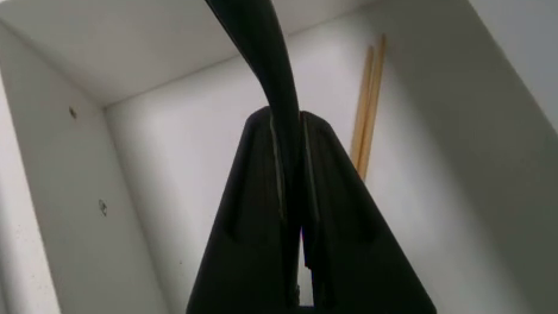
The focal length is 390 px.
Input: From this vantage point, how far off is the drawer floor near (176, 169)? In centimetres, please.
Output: Roughly 28.0 centimetres.
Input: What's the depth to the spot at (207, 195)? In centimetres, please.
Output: Roughly 27.6 centimetres.
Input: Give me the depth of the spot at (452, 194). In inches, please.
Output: Roughly 11.4 inches.
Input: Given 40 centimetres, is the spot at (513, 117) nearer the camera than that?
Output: Yes.
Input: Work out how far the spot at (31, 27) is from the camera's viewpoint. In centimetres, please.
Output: Roughly 19.0 centimetres.
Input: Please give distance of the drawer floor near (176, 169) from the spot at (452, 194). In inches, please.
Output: Roughly 8.0 inches.
